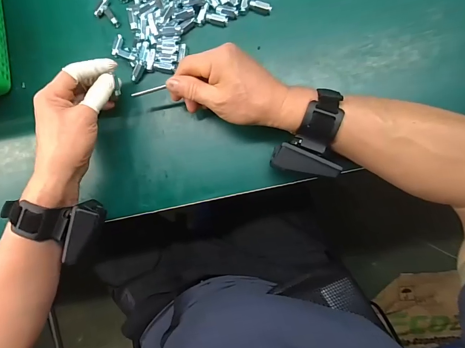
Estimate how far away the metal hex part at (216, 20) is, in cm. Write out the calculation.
Opposite edges: (204, 16), (228, 22)
Actual size: about 3.0 cm
Size in the image = sqrt((228 - 204)^2 + (22 - 16)^2) = 25 px
Focal length: about 310 px
Depth = focal length * actual size / size in the image = 310 * 3.0 / 25 = 37.2 cm
